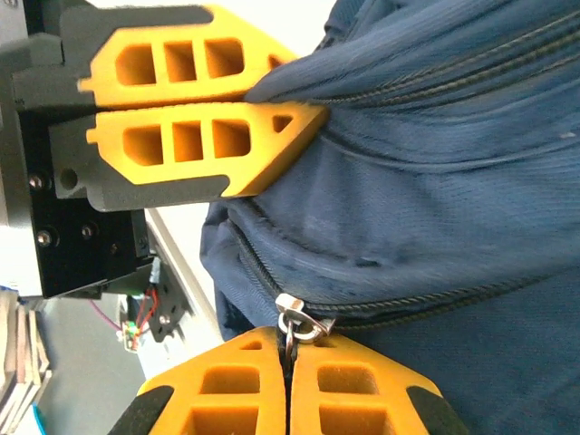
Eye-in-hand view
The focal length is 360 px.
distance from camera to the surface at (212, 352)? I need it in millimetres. 76 millimetres.
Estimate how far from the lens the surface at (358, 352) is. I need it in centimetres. 7.6 centimetres.
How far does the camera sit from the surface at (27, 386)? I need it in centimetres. 59.3 centimetres.
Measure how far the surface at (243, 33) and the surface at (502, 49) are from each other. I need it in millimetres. 57 millimetres.
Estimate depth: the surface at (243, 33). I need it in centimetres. 8.7 centimetres.
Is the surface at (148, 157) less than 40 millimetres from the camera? Nope.
